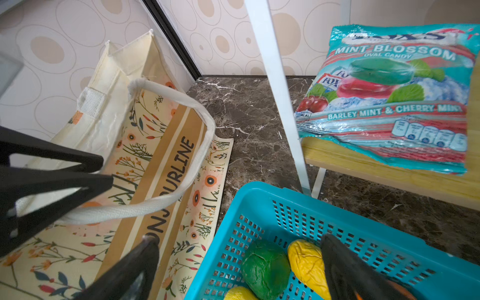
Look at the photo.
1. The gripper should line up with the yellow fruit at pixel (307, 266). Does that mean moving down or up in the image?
down
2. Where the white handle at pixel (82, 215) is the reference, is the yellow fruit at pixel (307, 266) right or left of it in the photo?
right
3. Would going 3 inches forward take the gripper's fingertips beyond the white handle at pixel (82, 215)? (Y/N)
Y
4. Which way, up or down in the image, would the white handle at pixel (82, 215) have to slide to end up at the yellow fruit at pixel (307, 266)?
down
